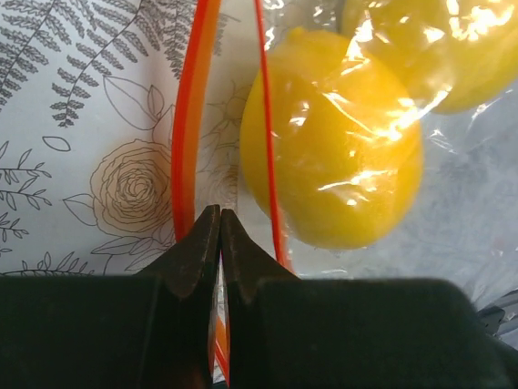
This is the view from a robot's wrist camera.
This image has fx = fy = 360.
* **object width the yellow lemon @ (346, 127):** 0.055 m
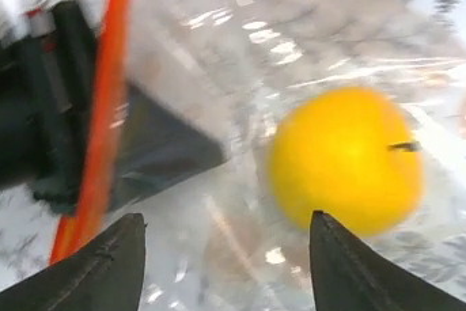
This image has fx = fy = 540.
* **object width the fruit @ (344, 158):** 0.076 m
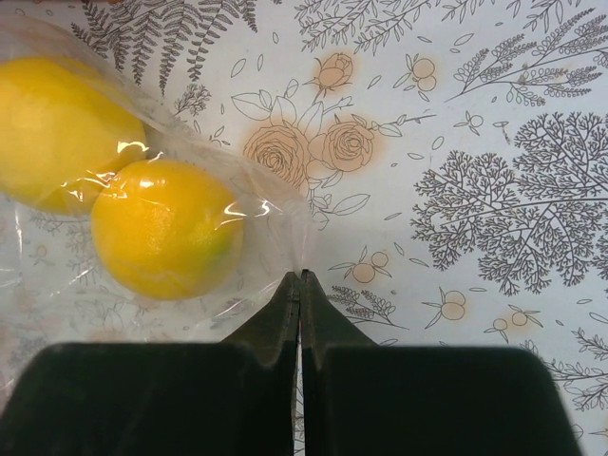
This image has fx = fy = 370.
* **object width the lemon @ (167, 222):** 0.068 m
